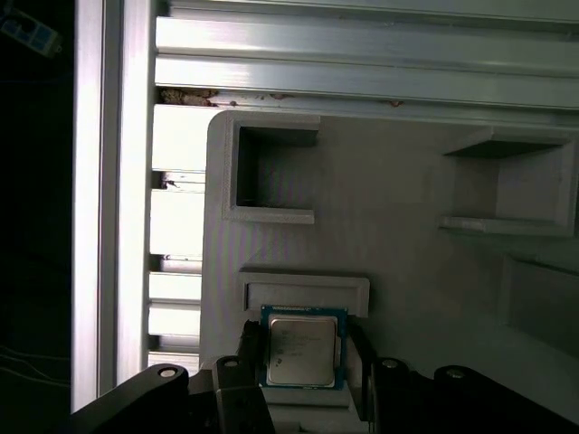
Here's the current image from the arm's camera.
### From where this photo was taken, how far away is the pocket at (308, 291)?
Around 15.8 cm.

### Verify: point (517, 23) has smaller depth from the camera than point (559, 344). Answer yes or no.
No

